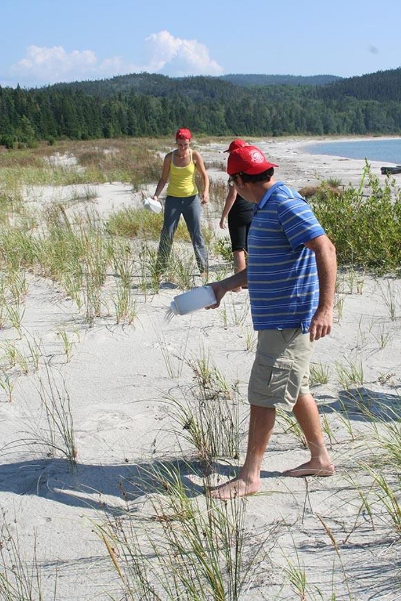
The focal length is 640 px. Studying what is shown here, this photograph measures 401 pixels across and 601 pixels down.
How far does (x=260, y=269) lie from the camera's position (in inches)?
112

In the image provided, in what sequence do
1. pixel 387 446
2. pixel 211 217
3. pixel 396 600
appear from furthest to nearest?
pixel 211 217
pixel 387 446
pixel 396 600

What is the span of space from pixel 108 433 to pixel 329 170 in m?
25.2

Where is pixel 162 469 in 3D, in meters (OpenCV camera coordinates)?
(-0.19, 0.84, 3.16)

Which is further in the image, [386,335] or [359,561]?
[386,335]

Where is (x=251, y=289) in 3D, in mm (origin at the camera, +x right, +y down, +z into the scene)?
(232, -50, 2889)

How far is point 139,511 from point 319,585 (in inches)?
35.0

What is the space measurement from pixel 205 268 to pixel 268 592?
4.89m

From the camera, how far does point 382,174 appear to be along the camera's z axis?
71.2 feet

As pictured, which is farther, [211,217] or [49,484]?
[211,217]

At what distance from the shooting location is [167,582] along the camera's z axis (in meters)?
2.04

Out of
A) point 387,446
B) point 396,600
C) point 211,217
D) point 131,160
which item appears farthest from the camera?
point 131,160

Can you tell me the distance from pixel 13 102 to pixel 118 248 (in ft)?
233

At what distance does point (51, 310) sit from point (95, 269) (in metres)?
1.04

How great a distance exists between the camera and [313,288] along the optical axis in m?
2.83

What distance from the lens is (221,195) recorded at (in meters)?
14.5

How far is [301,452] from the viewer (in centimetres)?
335

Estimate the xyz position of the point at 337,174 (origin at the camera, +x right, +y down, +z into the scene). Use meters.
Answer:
(5.23, -4.80, 24.45)

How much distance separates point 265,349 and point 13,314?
3.11m

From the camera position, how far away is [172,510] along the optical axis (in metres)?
2.74

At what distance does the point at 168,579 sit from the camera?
7.63 feet

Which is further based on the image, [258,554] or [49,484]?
[49,484]

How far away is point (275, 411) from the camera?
113 inches
